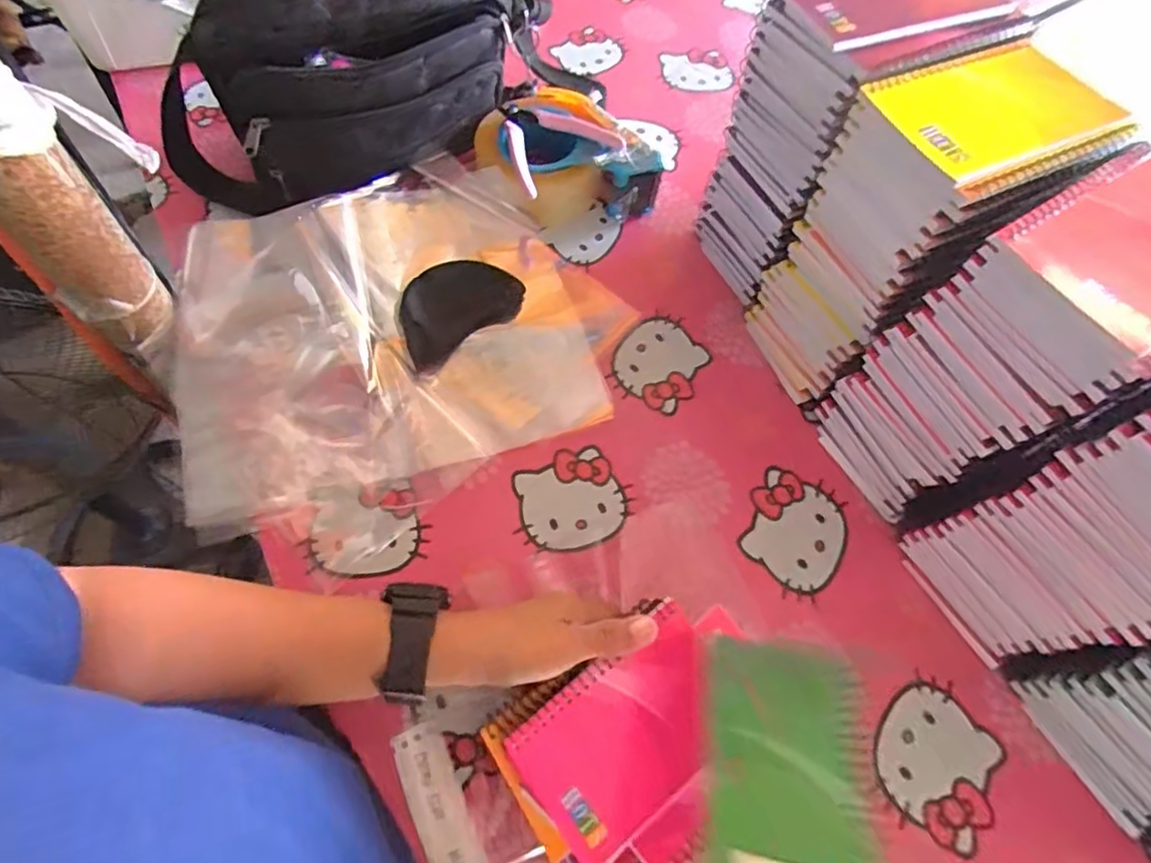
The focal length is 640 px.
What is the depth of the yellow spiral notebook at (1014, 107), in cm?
36.9
